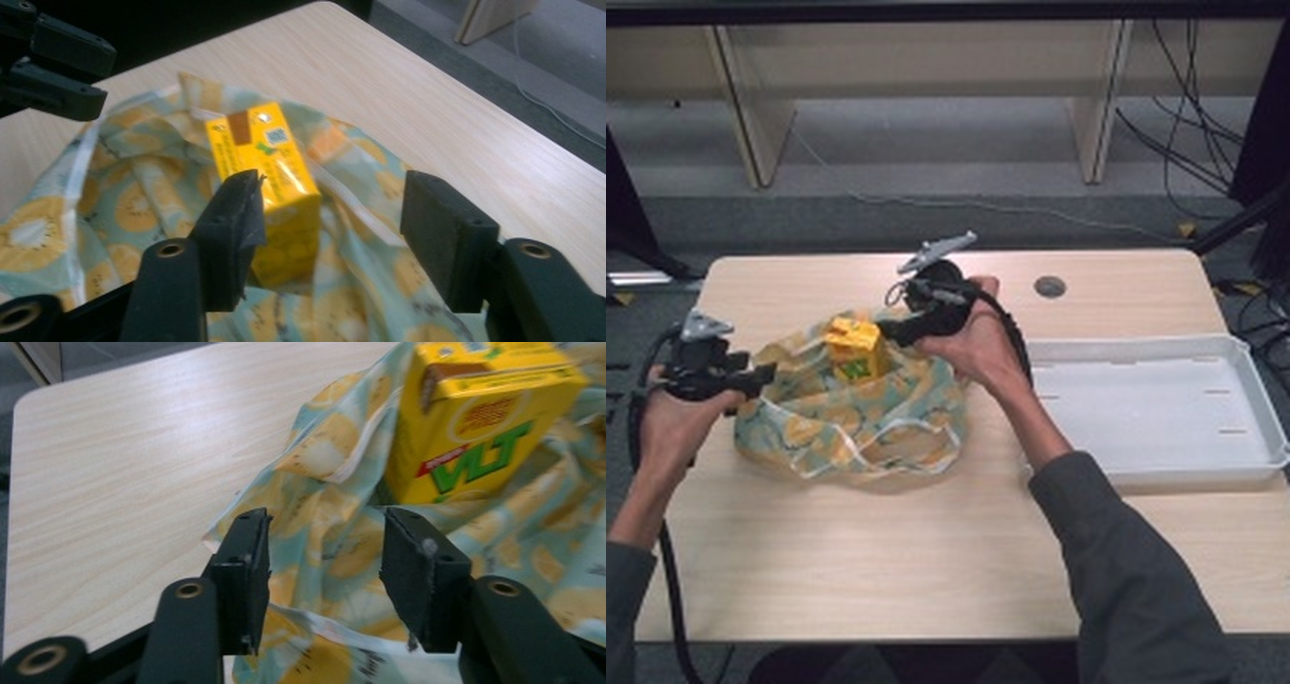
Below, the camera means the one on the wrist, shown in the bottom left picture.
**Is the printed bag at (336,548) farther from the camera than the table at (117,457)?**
No.

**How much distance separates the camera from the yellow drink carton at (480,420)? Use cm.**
The yellow drink carton at (480,420) sits about 14.8 centimeters away.

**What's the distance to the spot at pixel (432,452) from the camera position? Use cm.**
Maybe 16.1 centimeters.

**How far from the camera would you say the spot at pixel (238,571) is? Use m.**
I'd say 0.074 meters.

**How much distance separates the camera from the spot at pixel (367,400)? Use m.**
It's roughly 0.163 meters from the lens.

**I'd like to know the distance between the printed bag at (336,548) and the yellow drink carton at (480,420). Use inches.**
That's roughly 3.6 inches.

